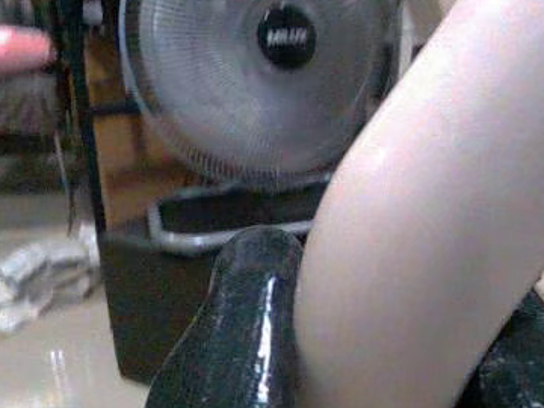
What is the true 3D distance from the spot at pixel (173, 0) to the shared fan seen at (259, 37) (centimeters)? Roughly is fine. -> Around 12 centimeters.
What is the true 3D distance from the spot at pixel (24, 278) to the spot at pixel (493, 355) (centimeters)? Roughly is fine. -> Around 128 centimeters.
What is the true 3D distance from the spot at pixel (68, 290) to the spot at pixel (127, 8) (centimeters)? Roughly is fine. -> Around 69 centimeters.
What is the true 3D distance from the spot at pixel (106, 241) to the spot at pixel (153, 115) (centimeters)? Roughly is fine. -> Around 23 centimeters.
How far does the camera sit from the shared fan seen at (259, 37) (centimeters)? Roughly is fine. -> Around 82 centimeters.
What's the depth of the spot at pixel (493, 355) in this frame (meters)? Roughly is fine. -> Around 0.06 meters.
